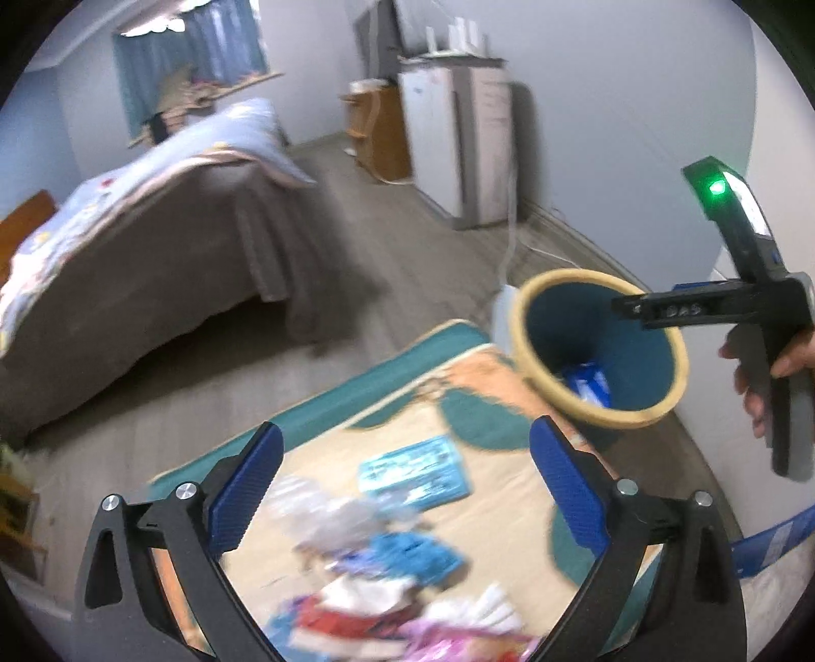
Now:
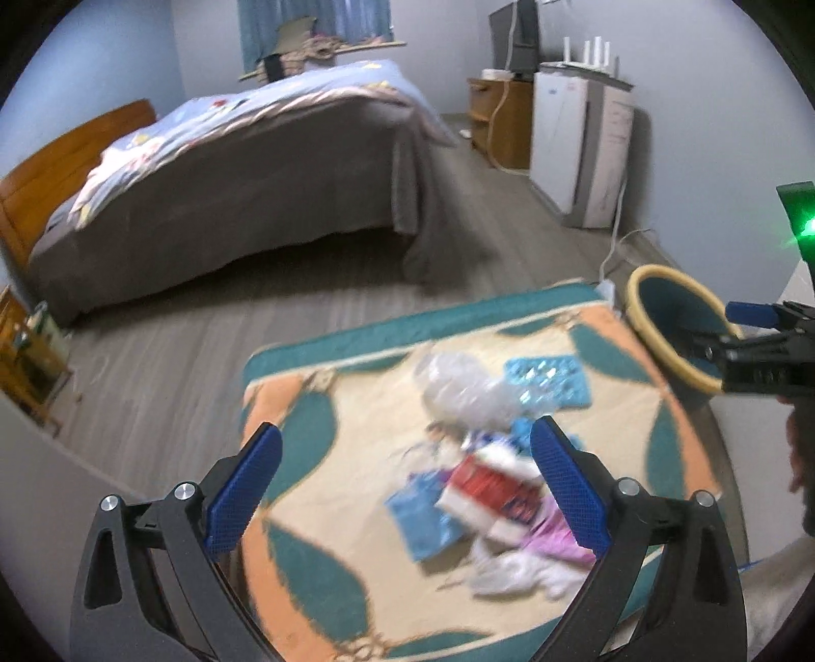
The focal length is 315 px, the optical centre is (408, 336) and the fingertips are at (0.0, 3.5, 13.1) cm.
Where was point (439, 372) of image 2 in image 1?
[278, 505]
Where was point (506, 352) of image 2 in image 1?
[361, 450]
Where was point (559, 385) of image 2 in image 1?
[426, 479]
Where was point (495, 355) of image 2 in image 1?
[351, 457]
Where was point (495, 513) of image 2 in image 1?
[359, 638]
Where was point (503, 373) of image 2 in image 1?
[356, 482]
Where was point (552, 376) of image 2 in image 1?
[418, 469]
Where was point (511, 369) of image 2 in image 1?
[366, 474]
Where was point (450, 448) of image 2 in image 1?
[318, 568]
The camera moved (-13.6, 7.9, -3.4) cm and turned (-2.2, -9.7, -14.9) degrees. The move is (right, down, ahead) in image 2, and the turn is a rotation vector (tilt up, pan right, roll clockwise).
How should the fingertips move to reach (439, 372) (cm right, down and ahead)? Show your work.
Match in image 1: (278, 505)
Lens distortion: too large to triangulate
Estimated depth ~ 29.1 cm
Right of the camera = (x - centre x) * depth / focal length = (439 - 408) * 29.1 / 315 = 2.9 cm
Down from the camera = (y - centre y) * depth / focal length = (372 - 336) * 29.1 / 315 = 3.3 cm
From the fingertips = (right, down, depth) - fingertips = (2.9, 3.3, 29.1) - (0.0, 3.5, 13.1) = (2.9, -0.2, 16.0) cm
Would the fingertips close on that exact spot? no
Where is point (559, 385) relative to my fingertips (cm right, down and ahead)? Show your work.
Match in image 1: (426, 479)
Lens distortion: too large to triangulate
Estimated depth ~ 31.2 cm
Right of the camera ~ 16.5 cm
Down from the camera ~ 5.3 cm
From the fingertips = (right, down, depth) - fingertips = (16.5, 5.3, 31.2) - (0.0, 3.5, 13.1) = (16.5, 1.8, 18.1) cm
Would the fingertips close on that exact spot? no
